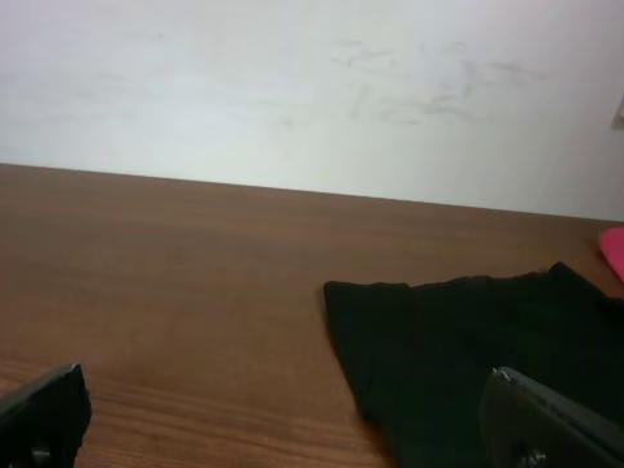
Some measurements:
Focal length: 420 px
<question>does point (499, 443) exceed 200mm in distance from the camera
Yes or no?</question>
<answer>No</answer>
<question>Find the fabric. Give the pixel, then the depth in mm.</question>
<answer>(432, 358), 347mm</answer>
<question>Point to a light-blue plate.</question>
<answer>I don't see any light-blue plate in this image.</answer>
